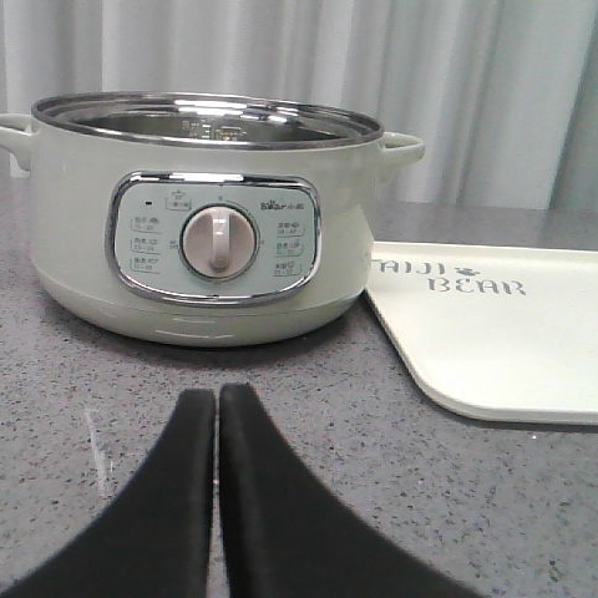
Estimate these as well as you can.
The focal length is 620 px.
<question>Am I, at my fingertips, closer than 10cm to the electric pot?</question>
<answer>no</answer>
